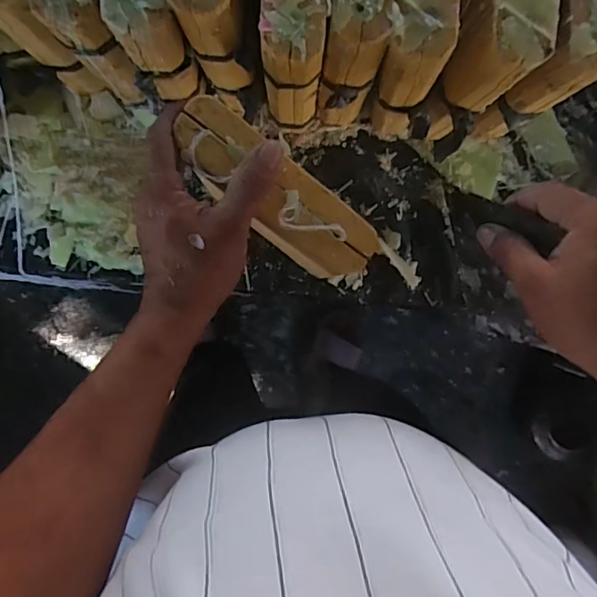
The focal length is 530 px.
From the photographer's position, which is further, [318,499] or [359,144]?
[359,144]

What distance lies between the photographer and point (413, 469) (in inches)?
10.75

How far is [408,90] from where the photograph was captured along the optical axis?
1.429ft

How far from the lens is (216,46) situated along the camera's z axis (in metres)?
0.406

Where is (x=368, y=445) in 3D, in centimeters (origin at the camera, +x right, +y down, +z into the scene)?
(3.8, 8.0, 28.9)

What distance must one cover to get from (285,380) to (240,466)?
106.9cm

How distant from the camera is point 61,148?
21.89 inches

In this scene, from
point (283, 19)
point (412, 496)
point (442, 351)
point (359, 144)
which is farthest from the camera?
point (442, 351)

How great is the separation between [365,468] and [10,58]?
1.790ft

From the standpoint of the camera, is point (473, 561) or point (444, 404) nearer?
point (473, 561)

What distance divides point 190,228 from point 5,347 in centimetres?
123.8

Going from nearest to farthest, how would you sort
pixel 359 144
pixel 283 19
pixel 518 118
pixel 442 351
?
pixel 283 19 → pixel 518 118 → pixel 359 144 → pixel 442 351

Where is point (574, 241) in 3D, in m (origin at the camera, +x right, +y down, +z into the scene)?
(0.166, -0.034, 0.319)

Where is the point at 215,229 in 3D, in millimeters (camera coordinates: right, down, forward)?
(-54, -45, 347)

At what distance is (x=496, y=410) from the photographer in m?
1.380

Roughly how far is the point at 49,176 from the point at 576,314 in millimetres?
510

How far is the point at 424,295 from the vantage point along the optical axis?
23.44 inches

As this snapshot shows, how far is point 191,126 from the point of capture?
0.363 meters

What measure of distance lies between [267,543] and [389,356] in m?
1.123

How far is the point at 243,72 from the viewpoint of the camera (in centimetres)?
49.5

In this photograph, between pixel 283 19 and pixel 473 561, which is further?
pixel 283 19

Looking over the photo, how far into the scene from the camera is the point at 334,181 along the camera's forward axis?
577 mm

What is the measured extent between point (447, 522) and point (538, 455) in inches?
50.63
